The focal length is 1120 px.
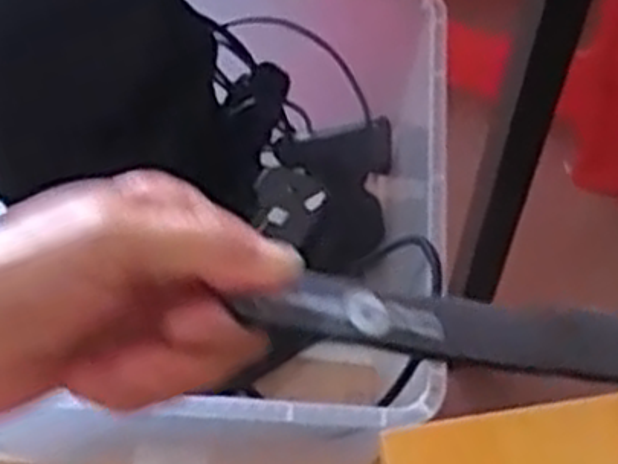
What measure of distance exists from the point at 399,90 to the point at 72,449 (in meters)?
0.306

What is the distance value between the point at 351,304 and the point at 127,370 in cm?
6.6

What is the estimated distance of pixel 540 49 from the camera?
65.7cm

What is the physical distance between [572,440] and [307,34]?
1.196 feet

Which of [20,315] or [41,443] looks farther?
[41,443]

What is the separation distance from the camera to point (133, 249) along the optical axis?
29.4cm

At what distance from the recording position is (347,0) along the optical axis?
70.0cm

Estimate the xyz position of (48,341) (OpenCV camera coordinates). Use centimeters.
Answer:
(-7.0, 2.9, 30.4)

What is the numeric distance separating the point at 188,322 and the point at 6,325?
0.048 m

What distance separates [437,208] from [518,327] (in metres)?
0.275

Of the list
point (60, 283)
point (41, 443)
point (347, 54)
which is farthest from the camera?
point (347, 54)

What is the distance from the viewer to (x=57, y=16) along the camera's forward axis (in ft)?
2.179

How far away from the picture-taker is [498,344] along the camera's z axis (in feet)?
1.095

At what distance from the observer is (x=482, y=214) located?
30.61 inches

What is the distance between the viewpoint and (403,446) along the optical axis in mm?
430

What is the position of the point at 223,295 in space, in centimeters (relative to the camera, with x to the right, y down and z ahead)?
(-2.3, 1.7, 30.7)

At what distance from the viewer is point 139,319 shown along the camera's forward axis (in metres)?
0.307

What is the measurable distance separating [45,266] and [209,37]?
427 millimetres

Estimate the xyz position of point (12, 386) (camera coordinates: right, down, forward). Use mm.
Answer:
(-82, 43, 314)

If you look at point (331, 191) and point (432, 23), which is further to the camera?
point (331, 191)

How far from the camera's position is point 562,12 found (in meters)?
0.635

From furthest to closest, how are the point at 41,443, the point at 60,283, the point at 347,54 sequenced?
the point at 347,54 > the point at 41,443 > the point at 60,283
